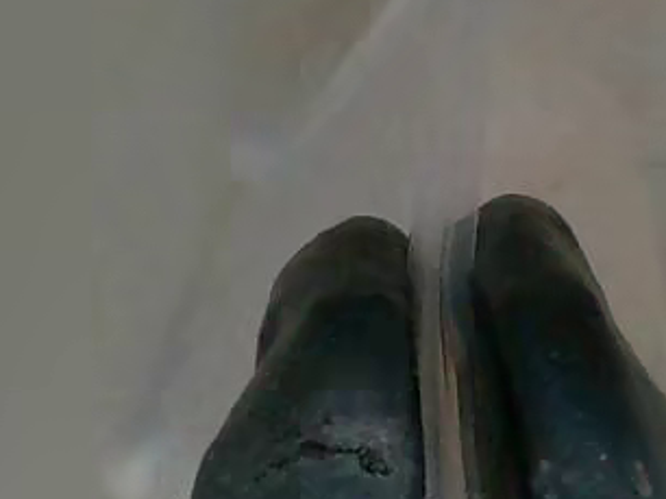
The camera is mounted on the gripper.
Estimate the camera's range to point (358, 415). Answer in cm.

Its depth is about 6.3 cm.

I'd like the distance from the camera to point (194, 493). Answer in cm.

Roughly 6.5 cm.

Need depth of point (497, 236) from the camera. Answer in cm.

It's roughly 8.6 cm from the lens.

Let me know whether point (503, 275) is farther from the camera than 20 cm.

Nope.

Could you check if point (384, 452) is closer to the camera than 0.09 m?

Yep.

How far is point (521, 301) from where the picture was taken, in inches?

2.8 in, roughly.

